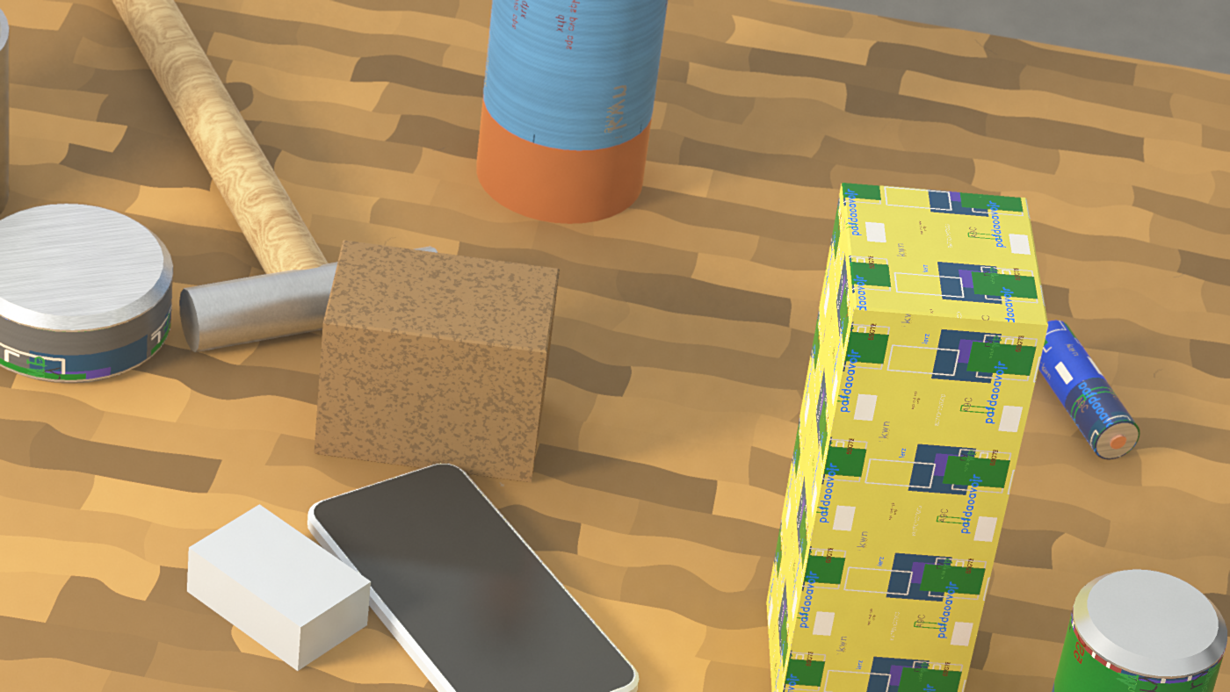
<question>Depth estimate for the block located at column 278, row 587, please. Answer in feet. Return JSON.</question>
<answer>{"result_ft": 4.3}</answer>
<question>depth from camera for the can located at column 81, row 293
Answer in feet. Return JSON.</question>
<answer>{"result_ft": 4.7}</answer>
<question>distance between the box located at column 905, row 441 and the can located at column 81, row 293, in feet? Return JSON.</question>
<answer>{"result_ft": 1.2}</answer>
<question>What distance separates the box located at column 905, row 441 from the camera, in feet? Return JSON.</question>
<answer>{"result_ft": 4.0}</answer>
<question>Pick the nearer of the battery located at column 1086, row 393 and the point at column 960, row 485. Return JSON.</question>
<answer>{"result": "point at column 960, row 485"}</answer>
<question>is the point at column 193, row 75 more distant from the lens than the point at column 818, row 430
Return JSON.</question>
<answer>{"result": true}</answer>
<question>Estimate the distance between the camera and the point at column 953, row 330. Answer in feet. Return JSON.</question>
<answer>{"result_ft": 3.9}</answer>
